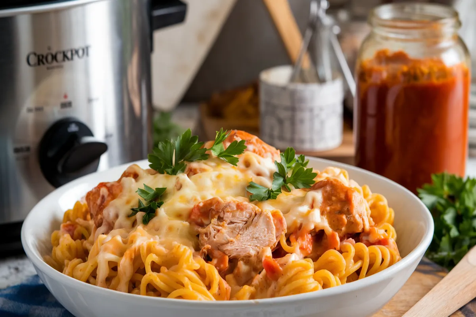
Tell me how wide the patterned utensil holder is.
Around 0.092 m.
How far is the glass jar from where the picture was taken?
Around 0.841 m.
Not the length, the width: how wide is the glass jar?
Around 0.098 m.
